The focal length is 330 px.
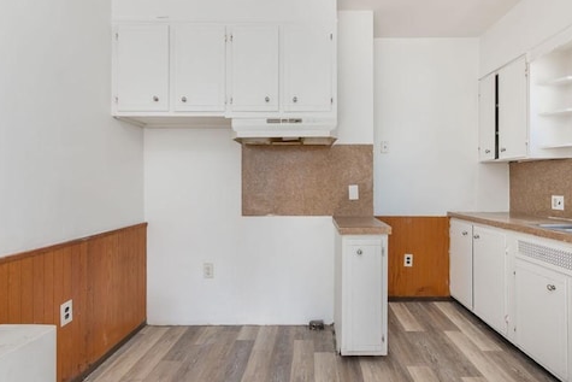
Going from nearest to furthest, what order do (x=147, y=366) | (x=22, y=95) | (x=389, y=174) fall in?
(x=22, y=95) → (x=147, y=366) → (x=389, y=174)

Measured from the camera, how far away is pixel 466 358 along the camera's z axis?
2.10 metres

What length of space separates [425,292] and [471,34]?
8.66ft

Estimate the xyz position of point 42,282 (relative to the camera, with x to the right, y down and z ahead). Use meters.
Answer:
(-1.26, 0.48, 1.82)

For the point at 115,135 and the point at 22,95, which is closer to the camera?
the point at 22,95

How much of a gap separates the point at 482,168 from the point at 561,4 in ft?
4.94

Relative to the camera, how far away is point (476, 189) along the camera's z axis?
10.5 ft

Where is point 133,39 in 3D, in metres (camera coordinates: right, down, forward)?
(-1.10, -1.10, 2.50)

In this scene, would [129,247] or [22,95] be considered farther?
[129,247]

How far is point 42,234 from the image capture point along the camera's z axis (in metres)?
1.84

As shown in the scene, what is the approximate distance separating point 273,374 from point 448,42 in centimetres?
340

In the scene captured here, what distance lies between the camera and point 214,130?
9.42 ft

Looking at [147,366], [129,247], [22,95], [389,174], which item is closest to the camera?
[22,95]

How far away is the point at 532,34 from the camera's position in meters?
2.41

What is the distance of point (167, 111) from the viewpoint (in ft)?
8.16

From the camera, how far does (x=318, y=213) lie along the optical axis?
277cm

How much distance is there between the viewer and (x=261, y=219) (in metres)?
2.81

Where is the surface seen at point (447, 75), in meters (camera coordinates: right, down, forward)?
(1.67, -1.19, 3.23)

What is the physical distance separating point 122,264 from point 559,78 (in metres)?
3.54

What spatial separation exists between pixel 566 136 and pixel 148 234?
137 inches

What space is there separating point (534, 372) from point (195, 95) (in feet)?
9.60

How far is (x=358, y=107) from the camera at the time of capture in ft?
8.97
